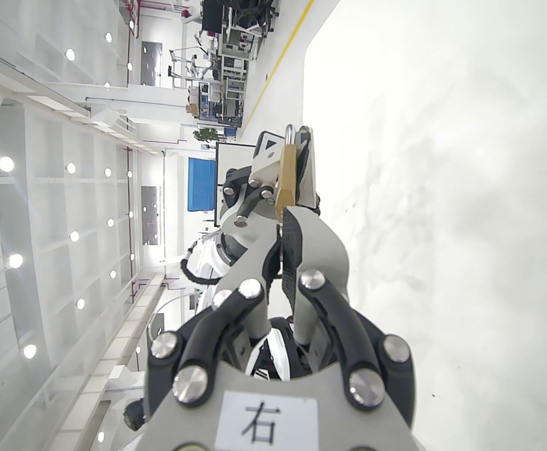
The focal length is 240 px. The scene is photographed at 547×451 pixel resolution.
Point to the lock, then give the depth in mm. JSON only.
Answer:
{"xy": [286, 180], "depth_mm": 150}

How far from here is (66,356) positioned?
3752 mm

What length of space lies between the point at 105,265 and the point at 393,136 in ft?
20.457

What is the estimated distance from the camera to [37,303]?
10.843 feet

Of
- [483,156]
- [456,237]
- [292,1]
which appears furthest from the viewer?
[292,1]

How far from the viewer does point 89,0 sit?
403.3 cm

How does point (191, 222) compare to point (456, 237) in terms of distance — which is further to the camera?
point (191, 222)

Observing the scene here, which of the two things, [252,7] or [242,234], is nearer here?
[242,234]

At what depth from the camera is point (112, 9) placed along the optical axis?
4621 mm

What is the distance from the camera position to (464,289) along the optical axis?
203mm

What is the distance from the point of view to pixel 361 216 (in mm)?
348

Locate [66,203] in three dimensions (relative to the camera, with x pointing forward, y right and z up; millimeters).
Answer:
(4035, -3636, 395)

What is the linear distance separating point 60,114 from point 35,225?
6.424 feet

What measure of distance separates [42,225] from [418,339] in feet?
16.245

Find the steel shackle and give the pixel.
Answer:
(290,131)

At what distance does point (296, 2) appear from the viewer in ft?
8.153

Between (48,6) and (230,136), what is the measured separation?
3799 millimetres

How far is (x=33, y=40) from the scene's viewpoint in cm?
308.4

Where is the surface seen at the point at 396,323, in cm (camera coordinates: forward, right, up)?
(28.6, 15.0, -11.7)
